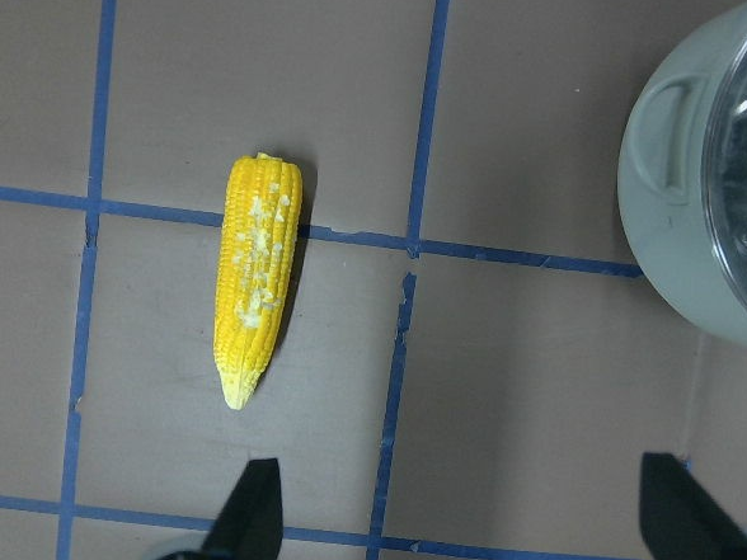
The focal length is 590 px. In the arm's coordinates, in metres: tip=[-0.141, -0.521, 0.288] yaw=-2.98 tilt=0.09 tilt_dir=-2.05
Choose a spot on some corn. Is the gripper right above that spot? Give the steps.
Corn: pixel (263, 192)
Going straight down, the gripper lands at: (409, 317)
Offset right in the image ≈ -0.098 m
Offset up in the image ≈ 0.095 m
Image right, in the arm's axes = (cos(yaw), sin(yaw)) = (cos(-2.98), sin(-2.98)) = (-0.987, -0.161)
Image up, in the arm's axes = (-sin(yaw), cos(yaw)) = (0.161, -0.987)
Move = offset right · image right + offset up · image up = -0.098 · (-0.987, -0.161) + 0.095 · (0.161, -0.987) = (0.112, -0.078) m
New position = tip + move = (-0.141, -0.521) + (0.112, -0.078) = (-0.029, -0.599) m
Length of the move = √(0.112² + (-0.078)²) = 0.136 m
Lined up (within 0.02 m)? 0.136 ≥ 0.02, so no
